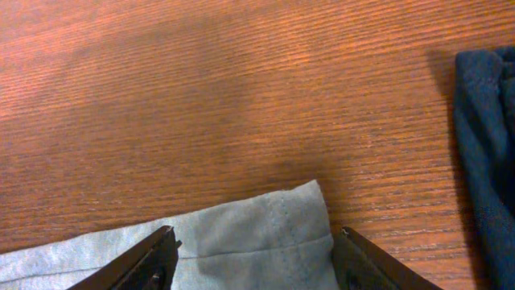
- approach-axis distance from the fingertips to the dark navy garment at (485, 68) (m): 0.036
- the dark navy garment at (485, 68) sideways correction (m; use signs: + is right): +0.092
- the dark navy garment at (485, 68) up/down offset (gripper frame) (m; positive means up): +0.056
